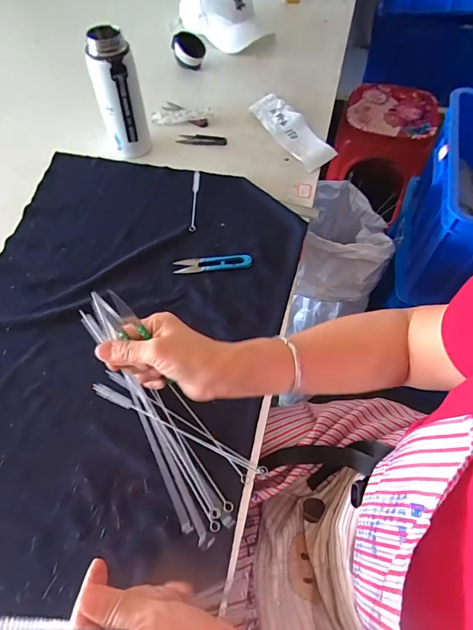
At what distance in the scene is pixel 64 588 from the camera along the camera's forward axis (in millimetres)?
382

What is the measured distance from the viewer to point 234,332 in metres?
0.561

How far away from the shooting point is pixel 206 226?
26.08 inches

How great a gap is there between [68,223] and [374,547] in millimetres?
660

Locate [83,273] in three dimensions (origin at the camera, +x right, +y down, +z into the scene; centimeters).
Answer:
(-24.0, -6.6, 61.6)

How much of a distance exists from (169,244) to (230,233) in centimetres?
10.1

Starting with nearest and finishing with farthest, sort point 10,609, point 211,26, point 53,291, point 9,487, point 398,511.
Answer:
1. point 398,511
2. point 10,609
3. point 9,487
4. point 53,291
5. point 211,26

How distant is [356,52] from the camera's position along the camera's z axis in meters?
1.823

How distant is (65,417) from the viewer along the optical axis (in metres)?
0.484

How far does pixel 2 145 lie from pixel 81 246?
1.153 feet

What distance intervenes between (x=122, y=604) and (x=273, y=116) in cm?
86.8

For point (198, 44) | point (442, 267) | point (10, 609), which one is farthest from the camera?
point (198, 44)

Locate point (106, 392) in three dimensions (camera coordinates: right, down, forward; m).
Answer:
(-0.165, 0.099, 0.492)

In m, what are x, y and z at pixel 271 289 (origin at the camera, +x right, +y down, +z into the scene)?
(0.052, -0.038, 0.587)

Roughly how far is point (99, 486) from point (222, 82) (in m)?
1.026

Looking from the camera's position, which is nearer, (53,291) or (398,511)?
(398,511)

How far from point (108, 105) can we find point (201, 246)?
325 mm

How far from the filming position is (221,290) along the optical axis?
58.2cm

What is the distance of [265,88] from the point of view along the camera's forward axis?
101.4 cm

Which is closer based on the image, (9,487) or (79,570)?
(79,570)

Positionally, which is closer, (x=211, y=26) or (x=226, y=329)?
(x=226, y=329)

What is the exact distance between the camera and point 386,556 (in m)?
0.302

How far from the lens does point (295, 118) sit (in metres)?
0.814
